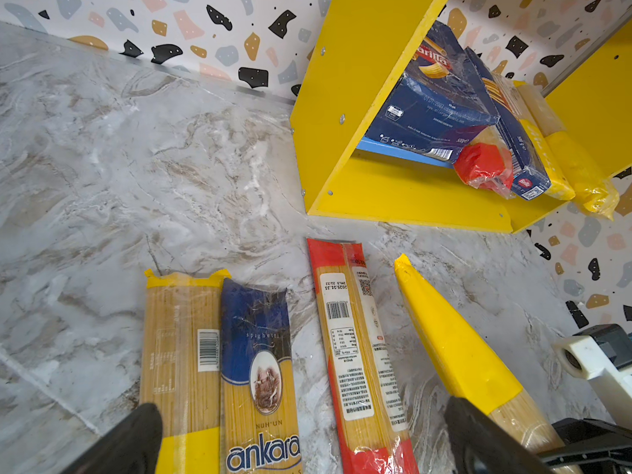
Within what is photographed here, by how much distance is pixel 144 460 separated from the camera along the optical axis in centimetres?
7.8

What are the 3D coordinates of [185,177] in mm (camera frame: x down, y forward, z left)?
(-74, 394, 180)

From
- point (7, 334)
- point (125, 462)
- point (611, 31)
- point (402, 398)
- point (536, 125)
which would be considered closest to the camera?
point (125, 462)

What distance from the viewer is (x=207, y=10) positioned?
461 millimetres

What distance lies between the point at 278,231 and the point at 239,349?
0.174 m

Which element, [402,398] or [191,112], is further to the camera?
[191,112]

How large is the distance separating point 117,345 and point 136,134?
0.268 meters

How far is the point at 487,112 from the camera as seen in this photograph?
0.339 meters

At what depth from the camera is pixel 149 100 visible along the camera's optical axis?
0.433 meters

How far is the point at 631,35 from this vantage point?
516mm

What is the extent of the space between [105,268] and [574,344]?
1.523 feet

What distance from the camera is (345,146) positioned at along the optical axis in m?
0.351

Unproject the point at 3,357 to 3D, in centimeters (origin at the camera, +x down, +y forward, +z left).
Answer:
(9.7, 23.3, 27.2)

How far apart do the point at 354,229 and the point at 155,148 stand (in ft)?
1.022

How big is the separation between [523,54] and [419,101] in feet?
1.667

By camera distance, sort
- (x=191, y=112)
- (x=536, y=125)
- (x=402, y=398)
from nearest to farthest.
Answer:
(x=402, y=398) → (x=191, y=112) → (x=536, y=125)

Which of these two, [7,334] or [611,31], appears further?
[611,31]

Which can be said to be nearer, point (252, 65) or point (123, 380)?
point (123, 380)

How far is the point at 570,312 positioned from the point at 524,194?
0.420m

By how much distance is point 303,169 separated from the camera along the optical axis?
471 mm

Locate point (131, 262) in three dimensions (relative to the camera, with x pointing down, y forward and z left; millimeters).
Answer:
(28, 312, 206)

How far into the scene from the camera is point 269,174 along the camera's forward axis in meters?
0.456

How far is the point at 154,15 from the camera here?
1.480ft
